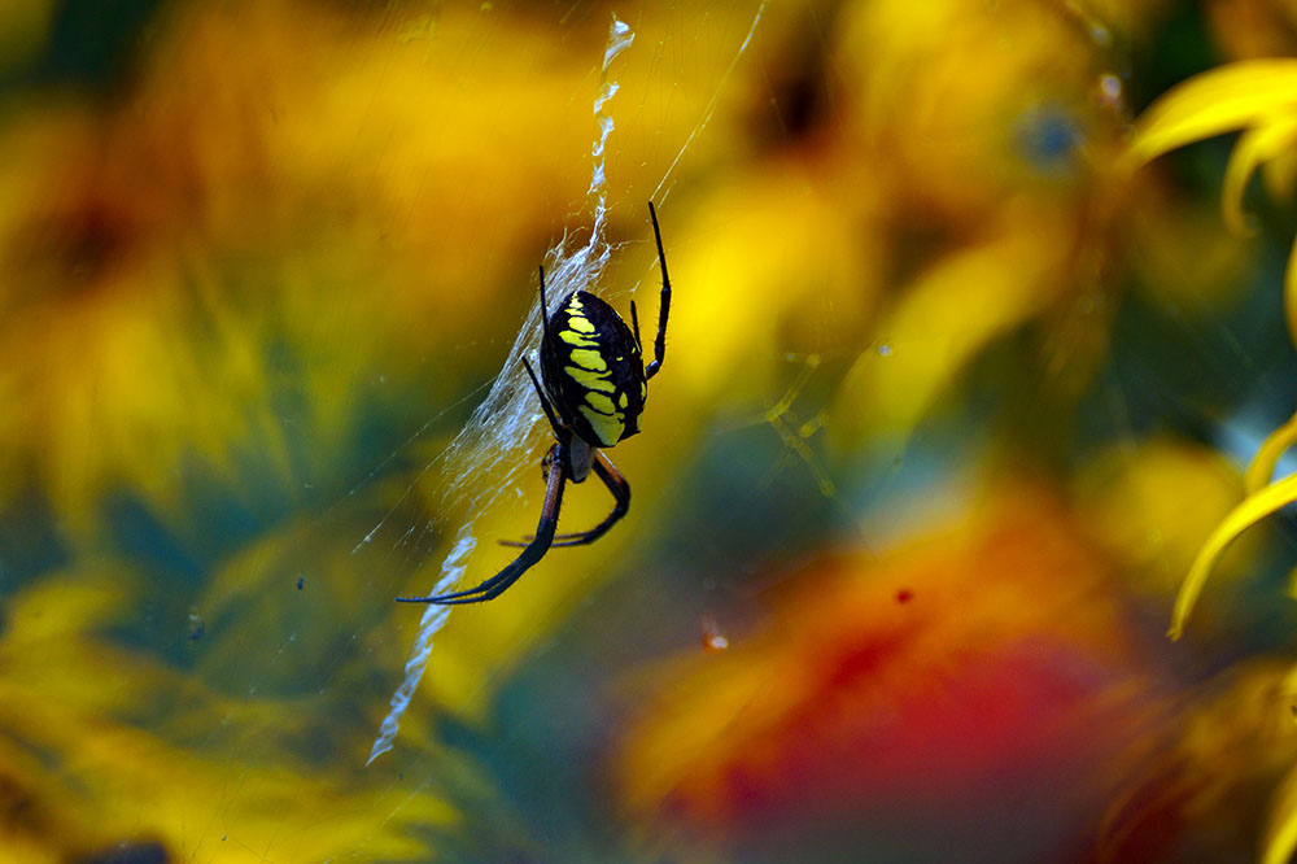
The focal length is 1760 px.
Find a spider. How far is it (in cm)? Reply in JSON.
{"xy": [580, 411], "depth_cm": 17.9}
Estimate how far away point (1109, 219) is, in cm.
22.9
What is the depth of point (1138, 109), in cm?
22.7
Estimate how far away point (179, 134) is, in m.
0.191
